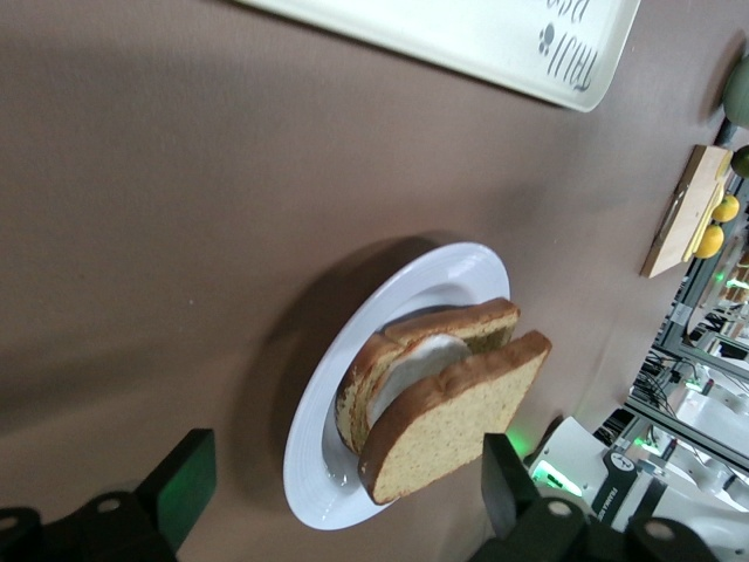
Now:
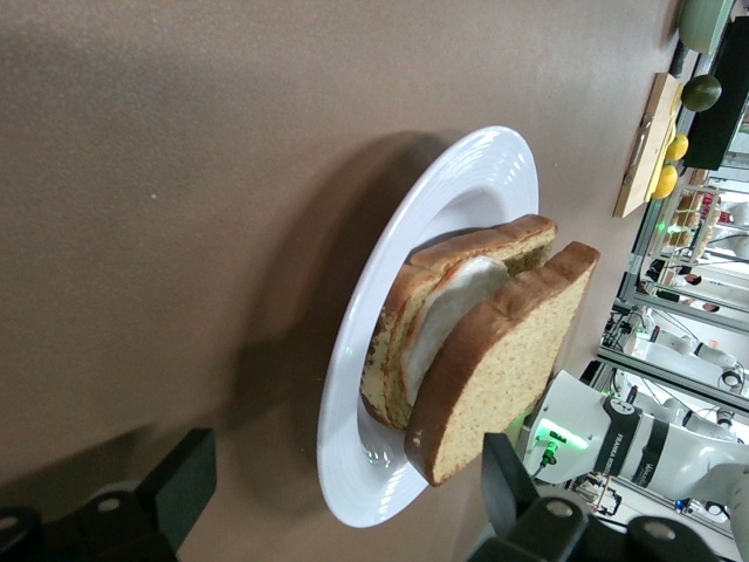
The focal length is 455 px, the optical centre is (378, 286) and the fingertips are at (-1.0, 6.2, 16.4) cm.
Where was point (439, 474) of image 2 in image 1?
[381, 497]
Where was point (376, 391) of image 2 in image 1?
[346, 428]
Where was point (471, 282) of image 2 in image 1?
[430, 355]
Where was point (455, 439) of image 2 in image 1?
[395, 474]
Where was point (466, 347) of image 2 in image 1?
[403, 411]
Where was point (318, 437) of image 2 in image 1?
[285, 458]
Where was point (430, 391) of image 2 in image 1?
[375, 437]
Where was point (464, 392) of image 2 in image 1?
[397, 443]
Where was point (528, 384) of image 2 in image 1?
[476, 439]
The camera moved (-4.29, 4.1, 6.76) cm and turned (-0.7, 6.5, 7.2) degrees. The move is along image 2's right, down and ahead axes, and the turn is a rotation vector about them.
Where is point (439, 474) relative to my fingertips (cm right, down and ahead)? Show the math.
Match in image 1: (381, 497)
Lens distortion: small
Corrected for the turn = (381, 497) rotated by (0.7, -6.5, -7.2) degrees = (356, 492)
Disparity in x = 356 - 439 = -83 px
Pixels from centre = 356 - 378 = -22 px
Depth = (focal length * move right - pixels from centre * move ahead) / disparity = (455 * (-4.29) - (-22) * 6.76) / (-83) = (-1951.95 - (-148.72)) / (-83) = -1803.23 / (-83) = 21.7 cm
Right of the camera = (x - centre x) * depth / focal length = (439 - 378) * 21.7 / 455 = 2.9 cm
Down from the camera = (y - centre y) * depth / focal length = (474 - 286) * 21.7 / 455 = 9.0 cm
From the fingertips = (right, down, depth) - fingertips = (2.9, 9.0, 21.7) - (-1.0, 6.2, 16.4) = (3.9, 2.8, 5.3) cm
Between the fingers? no
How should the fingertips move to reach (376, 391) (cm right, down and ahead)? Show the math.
Match in image 1: (346, 428)
Lens distortion: small
Corrected for the turn = (346, 428) rotated by (0.7, -6.5, -7.2) degrees = (312, 430)
Disparity in x = 312 - 376 = -64 px
Pixels from centre = 312 - 378 = -66 px
Depth = (focal length * move right - pixels from centre * move ahead) / disparity = (455 * (-4.29) - (-66) * 6.76) / (-64) = (-1951.95 - (-446.16)) / (-64) = -1505.79 / (-64) = 23.5 cm
Right of the camera = (x - centre x) * depth / focal length = (376 - 378) * 23.5 / 455 = -0.1 cm
Down from the camera = (y - centre y) * depth / focal length = (391 - 286) * 23.5 / 455 = 5.4 cm
From the fingertips = (right, down, depth) - fingertips = (-0.1, 5.4, 23.5) - (-1.0, 6.2, 16.4) = (0.9, -0.8, 7.1) cm
Between the fingers? no
